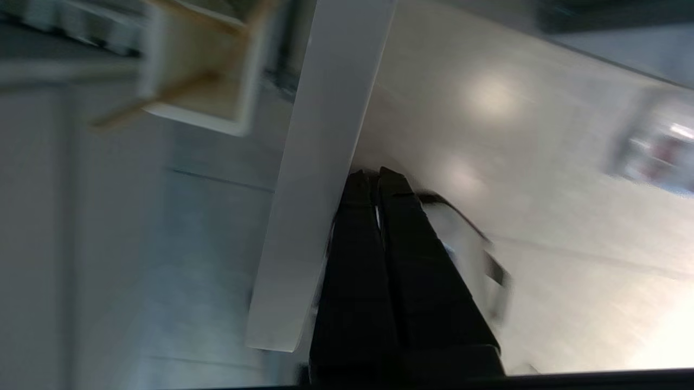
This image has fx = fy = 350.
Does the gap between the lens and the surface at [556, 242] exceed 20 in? yep
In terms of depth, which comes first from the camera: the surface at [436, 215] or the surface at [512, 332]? the surface at [436, 215]
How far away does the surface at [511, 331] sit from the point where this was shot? about 46.7 in
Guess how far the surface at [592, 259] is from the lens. about 42.5 in
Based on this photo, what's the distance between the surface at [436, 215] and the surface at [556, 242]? about 22.2 in
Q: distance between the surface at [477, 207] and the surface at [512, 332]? about 20.7 in
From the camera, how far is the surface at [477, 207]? about 38.1 in
